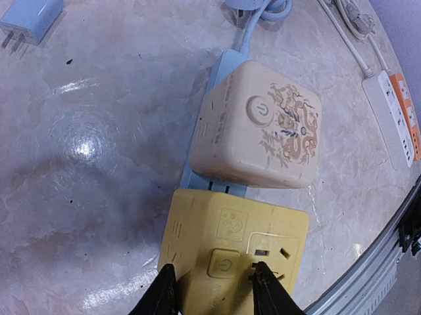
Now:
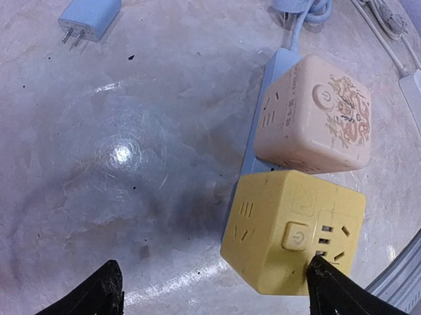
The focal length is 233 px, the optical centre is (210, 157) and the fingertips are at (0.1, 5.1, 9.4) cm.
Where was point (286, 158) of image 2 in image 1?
[220, 175]
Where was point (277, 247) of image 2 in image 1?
[203, 274]
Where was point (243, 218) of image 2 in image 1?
[173, 237]
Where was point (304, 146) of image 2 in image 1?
[233, 167]
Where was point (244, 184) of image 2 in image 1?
[176, 200]
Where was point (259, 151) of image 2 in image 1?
[193, 165]
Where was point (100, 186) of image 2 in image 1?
[38, 199]
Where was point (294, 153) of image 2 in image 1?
[225, 173]
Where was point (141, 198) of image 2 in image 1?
[78, 212]
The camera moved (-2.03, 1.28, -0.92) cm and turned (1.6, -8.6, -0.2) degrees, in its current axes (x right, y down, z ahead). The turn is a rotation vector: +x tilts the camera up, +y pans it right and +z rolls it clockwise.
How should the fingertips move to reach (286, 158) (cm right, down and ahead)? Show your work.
Same point in image 1: (220, 175)
Lens distortion: too large to triangulate
Depth ≈ 13.3 cm
Right of the camera ≈ 4.5 cm
Down from the camera ≈ 0.0 cm
Offset = (right, down, depth) - fingertips = (4.5, 0.0, 13.3) - (0.1, 5.1, 9.4) = (4.4, -5.1, 3.9) cm
Would closing now pinch that exact spot? no
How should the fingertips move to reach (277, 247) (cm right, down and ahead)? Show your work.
Same point in image 1: (203, 274)
Lens distortion: too large to triangulate
Depth ≈ 9.3 cm
Right of the camera ≈ 2.9 cm
Down from the camera ≈ 3.9 cm
Offset = (right, down, depth) - fingertips = (2.9, 3.9, 9.3) - (0.1, 5.1, 9.4) = (2.8, -1.2, -0.1) cm
Would closing now pinch that exact spot? maybe
